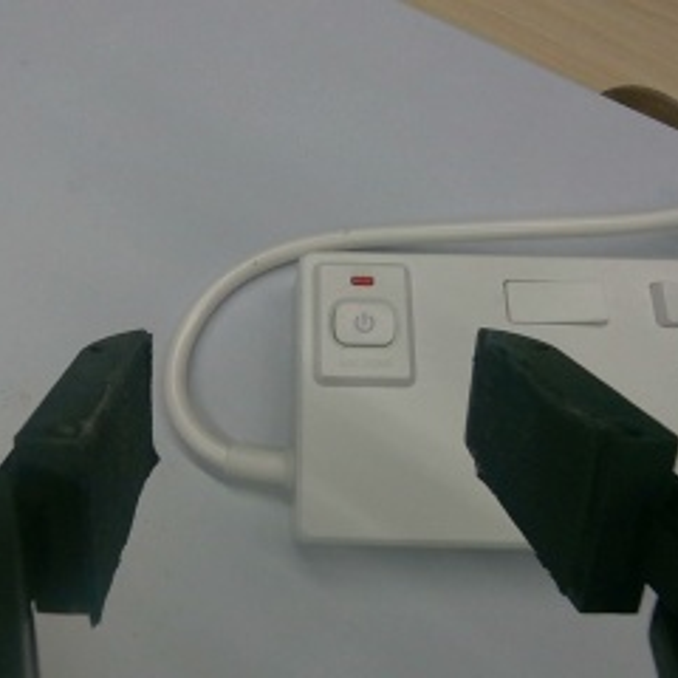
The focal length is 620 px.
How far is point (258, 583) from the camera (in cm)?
18.4
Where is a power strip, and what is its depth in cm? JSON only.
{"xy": [444, 413], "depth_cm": 17.4}
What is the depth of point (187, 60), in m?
0.250
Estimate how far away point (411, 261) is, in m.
0.190
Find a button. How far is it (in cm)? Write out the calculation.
Pixel: (363, 323)
Endpoints: (334, 323), (394, 323)
Span in pixels = 394 - 334 = 60 px
Physical span: about 1.7 cm
Distance from the camera = focal length * physical span / span in pixels = 620 * 1.7 / 60 = 17.6 cm
